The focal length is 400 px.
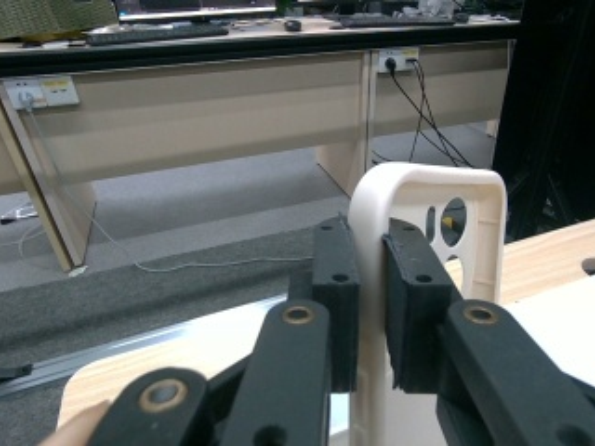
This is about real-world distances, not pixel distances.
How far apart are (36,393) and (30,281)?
1.843ft

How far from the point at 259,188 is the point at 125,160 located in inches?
28.61

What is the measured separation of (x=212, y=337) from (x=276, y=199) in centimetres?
160.7

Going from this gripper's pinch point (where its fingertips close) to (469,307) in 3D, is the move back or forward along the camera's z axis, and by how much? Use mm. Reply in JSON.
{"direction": "back", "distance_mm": 41}

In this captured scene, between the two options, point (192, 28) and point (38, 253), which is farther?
point (38, 253)

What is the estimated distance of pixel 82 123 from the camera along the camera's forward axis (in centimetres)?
137.0

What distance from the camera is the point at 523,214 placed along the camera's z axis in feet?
4.76

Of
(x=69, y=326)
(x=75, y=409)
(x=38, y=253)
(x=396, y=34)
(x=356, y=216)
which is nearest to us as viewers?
(x=356, y=216)

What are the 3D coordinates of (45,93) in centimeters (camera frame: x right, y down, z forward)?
(-74.8, -38.6, 125.3)

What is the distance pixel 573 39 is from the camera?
3.711ft

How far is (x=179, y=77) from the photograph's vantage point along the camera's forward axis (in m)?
1.39

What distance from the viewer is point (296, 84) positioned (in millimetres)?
1511

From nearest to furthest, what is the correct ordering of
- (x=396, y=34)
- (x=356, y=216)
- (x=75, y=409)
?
(x=356, y=216) < (x=75, y=409) < (x=396, y=34)

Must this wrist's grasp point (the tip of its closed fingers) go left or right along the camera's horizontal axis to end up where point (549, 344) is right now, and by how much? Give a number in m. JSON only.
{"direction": "right", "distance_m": 0.193}

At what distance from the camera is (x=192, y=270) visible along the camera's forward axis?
1530 mm

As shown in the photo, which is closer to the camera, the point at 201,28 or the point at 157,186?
the point at 201,28

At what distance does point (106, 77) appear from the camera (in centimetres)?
132.2

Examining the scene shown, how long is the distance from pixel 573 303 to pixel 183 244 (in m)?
1.50

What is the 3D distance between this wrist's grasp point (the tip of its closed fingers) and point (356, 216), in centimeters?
0.9

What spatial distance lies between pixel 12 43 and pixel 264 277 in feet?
3.55

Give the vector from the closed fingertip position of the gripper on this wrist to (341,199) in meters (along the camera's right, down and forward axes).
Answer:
(0.195, -0.119, 1.829)

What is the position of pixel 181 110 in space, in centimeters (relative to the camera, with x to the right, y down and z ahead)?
(-40.6, -39.6, 145.1)

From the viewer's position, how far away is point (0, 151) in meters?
1.31

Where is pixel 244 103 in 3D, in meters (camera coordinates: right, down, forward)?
(-0.192, -0.441, 1.499)

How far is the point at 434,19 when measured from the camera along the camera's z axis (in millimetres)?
1514

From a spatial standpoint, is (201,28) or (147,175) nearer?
(201,28)

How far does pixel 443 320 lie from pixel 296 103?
1.55 m
